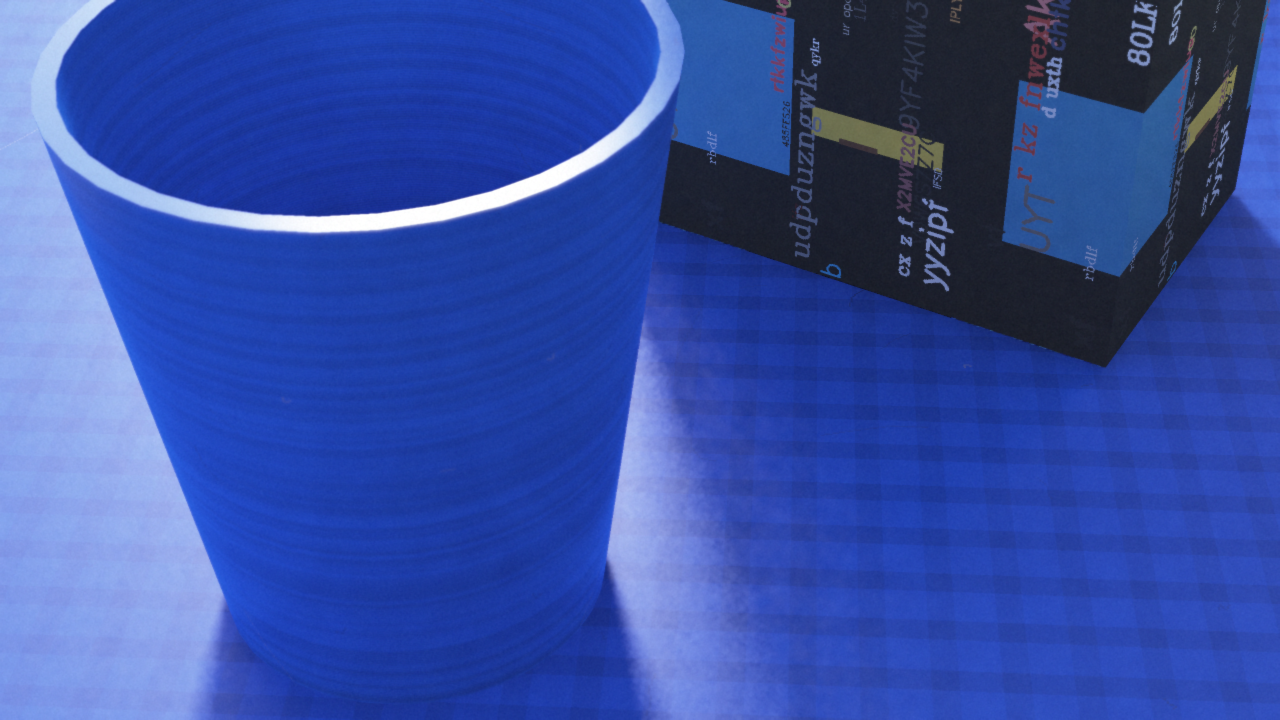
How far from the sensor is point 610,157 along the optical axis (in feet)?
0.794

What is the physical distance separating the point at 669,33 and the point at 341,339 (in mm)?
61

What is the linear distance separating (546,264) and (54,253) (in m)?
0.173

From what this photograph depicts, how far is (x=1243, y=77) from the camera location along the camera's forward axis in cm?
37.3

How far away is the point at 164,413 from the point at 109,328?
0.105 m

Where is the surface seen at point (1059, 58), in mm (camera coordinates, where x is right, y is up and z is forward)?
(66, 48, 325)

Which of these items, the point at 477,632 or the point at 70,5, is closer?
the point at 477,632

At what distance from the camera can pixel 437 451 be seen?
25.7 centimetres

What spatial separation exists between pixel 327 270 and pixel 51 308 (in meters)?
0.156

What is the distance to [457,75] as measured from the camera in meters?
0.303

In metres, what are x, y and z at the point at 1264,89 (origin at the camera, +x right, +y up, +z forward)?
(0.130, 0.056, 0.429)

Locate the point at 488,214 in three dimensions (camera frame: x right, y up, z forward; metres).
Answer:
(-0.017, 0.017, 0.234)

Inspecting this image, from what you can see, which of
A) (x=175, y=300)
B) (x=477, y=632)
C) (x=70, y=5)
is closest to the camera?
(x=175, y=300)

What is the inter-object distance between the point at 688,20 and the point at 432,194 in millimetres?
71

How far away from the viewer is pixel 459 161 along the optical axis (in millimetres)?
310

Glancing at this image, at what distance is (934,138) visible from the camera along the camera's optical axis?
346mm

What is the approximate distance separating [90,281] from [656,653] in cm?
14.2

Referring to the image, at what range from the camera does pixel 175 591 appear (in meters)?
0.312

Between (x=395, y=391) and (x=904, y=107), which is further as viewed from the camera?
(x=904, y=107)

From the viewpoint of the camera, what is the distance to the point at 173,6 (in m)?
0.285

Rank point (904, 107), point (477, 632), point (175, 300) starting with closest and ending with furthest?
point (175, 300)
point (477, 632)
point (904, 107)

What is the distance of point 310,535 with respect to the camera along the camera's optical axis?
26.8 cm

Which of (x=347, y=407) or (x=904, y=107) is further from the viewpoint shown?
(x=904, y=107)
